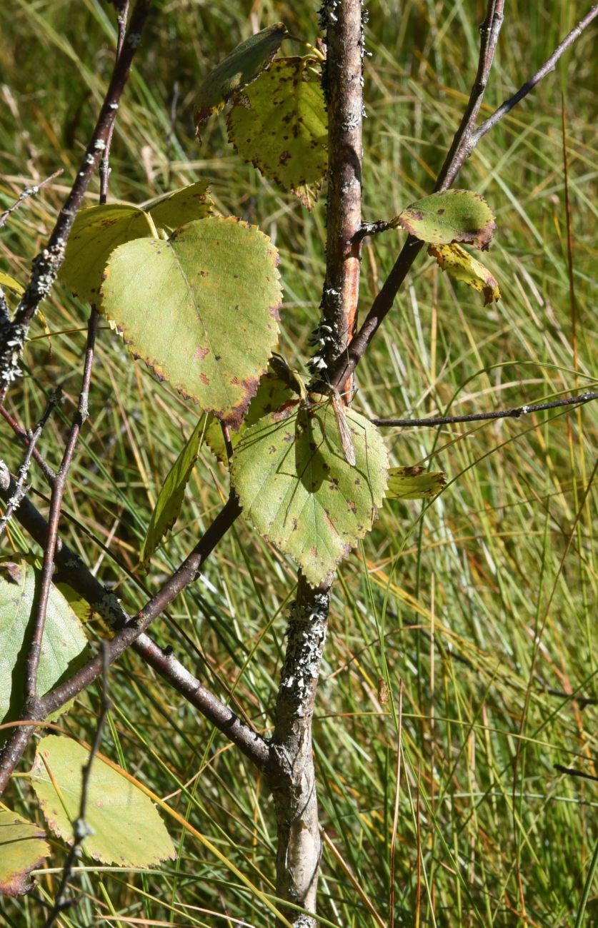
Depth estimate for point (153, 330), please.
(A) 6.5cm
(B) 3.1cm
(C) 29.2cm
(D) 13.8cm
C
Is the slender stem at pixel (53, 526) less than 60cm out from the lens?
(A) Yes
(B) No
A
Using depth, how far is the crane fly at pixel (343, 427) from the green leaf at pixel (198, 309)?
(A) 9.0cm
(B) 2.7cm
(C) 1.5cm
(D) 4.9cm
D
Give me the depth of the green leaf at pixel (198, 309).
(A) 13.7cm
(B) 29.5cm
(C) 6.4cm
B
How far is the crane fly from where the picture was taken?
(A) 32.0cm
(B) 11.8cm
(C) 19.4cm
A
